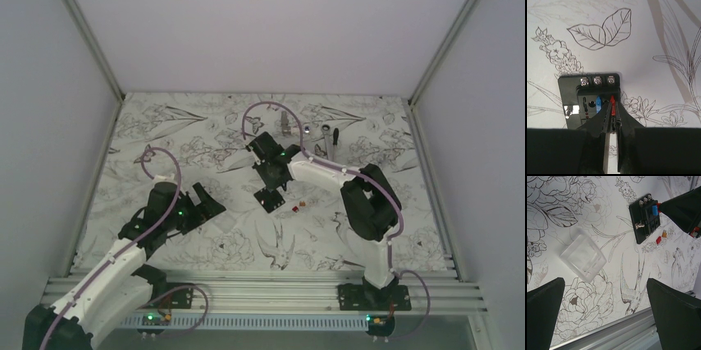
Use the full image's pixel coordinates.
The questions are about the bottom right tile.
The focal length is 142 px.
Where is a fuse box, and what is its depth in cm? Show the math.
Pixel: (645, 220)
Opposite edges: (641, 197), (650, 234)
Apparent size = sqrt((650 - 641)**2 + (234 - 197)**2) = 38 px
Real size ~ 7.6 cm
Depth = focal length * real size / apparent size = 142 * 7.6 / 38 = 28.4 cm
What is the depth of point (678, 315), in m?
0.085
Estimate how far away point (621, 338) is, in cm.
35.7
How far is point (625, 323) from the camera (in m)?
0.356
